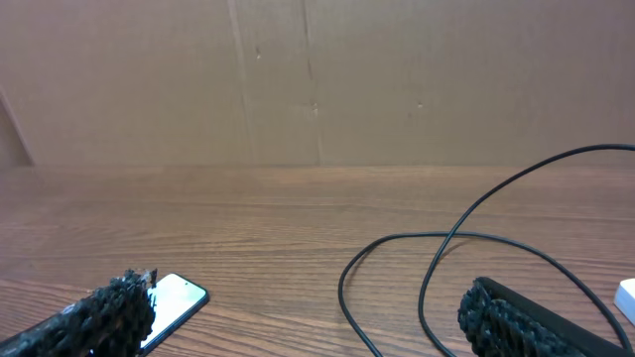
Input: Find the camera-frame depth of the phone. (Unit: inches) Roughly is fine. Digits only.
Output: 14
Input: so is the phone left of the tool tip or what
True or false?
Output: true
